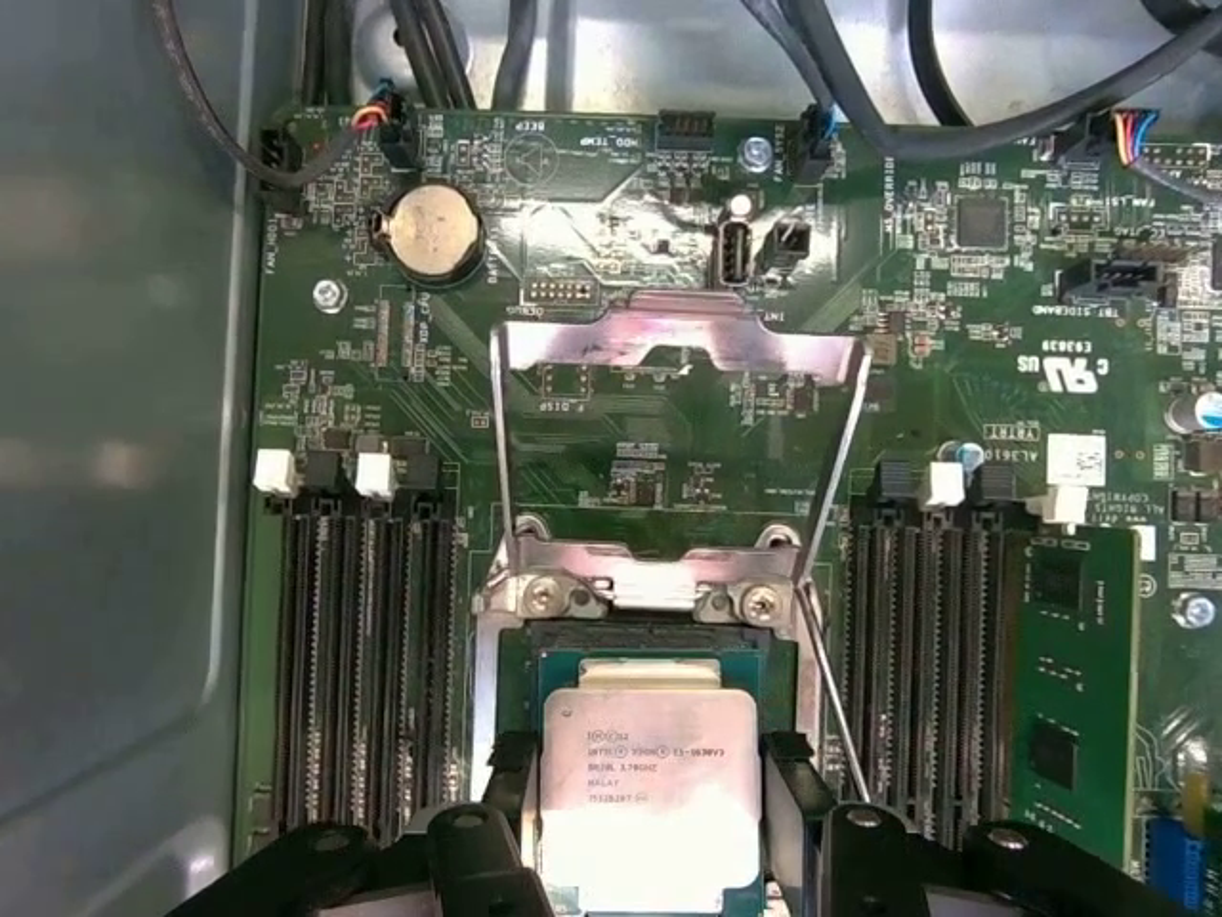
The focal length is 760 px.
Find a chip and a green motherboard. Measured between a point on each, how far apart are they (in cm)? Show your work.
Chip: at (982, 218), depth ≈ 17.0 cm
Green motherboard: at (1033, 300), depth ≈ 17.0 cm
Offset across the image ≈ 2.2 cm
Depth offset = 17.0 - 17.0 = 0.0 cm
Total distance = sqrt(offset across the image^2 + depth offset^2) = sqrt(2.2^2 + 0.0^2) = 2.2 cm
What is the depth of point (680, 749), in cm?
15.2
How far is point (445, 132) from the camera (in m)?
0.171
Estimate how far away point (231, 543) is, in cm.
16.4
